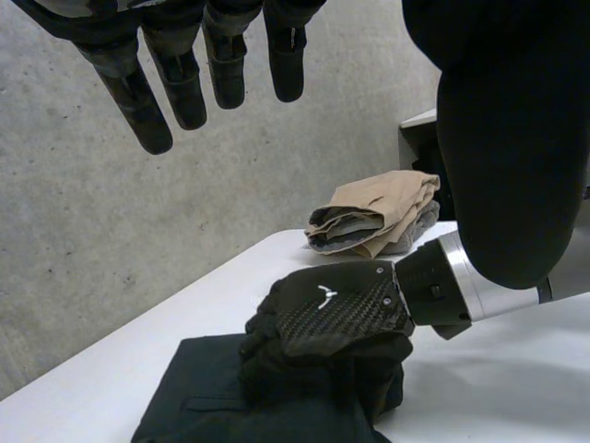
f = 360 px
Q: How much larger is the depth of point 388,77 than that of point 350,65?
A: roughly 26.3 cm
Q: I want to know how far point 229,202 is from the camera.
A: roughly 90.9 cm
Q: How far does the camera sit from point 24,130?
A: roughly 58.2 cm
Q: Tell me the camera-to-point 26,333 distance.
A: roughly 57.6 cm
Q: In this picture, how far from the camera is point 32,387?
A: roughly 56.2 cm
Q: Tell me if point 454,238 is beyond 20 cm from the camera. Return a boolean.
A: true
